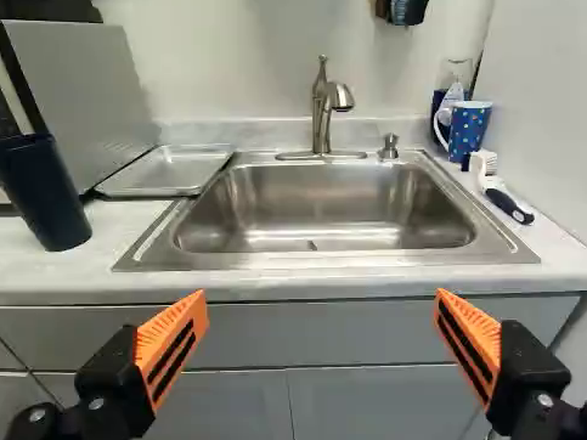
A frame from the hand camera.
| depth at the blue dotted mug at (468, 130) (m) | 0.722 |
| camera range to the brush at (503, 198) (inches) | 21.9 |
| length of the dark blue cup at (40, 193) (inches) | 7.4 |
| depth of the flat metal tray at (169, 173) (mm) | 737 |
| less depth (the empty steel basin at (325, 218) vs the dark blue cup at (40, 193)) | dark blue cup |
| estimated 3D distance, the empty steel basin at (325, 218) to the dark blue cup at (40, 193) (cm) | 61.8 |
